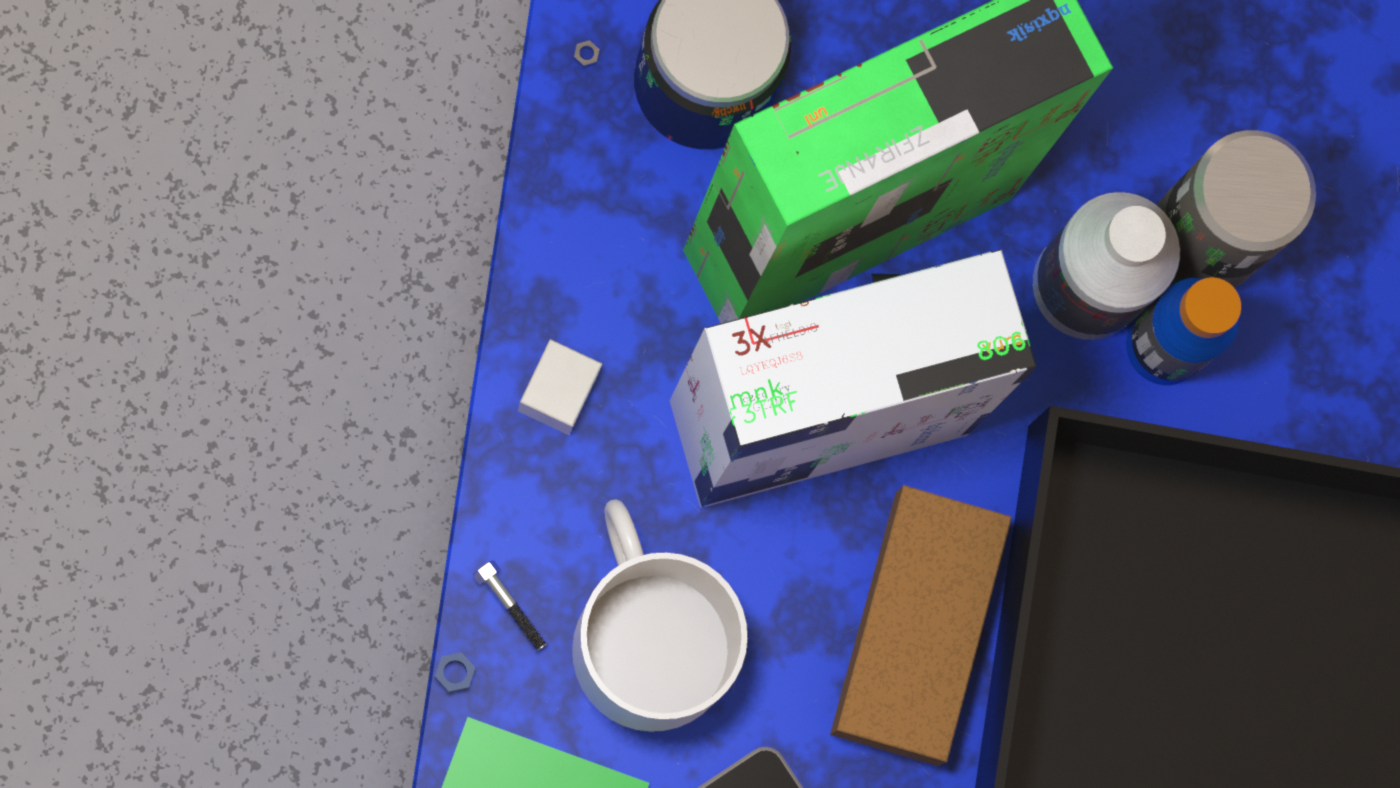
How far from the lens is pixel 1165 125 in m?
2.038

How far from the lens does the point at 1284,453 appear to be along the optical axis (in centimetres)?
194.3

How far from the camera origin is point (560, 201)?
78.67 inches

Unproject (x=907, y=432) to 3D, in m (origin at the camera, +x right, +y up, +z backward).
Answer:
(0.110, -0.020, -1.904)

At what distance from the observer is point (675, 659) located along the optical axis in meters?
1.956

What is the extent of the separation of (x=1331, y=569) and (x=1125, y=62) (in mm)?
309

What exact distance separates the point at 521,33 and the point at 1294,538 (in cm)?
87.3

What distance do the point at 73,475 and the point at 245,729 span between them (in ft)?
0.720

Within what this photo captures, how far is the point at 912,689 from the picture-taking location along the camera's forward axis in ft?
6.351

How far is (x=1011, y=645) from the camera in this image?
1924mm

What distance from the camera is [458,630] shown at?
1952mm

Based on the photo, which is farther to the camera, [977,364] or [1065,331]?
[1065,331]

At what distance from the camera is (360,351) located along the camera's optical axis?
2.602 m

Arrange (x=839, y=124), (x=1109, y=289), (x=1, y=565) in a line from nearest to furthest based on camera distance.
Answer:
(x=839, y=124), (x=1109, y=289), (x=1, y=565)

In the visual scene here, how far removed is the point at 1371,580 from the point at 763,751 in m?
0.354

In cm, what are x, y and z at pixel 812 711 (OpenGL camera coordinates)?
(6.1, -17.3, -196.2)

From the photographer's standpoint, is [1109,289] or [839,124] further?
[1109,289]
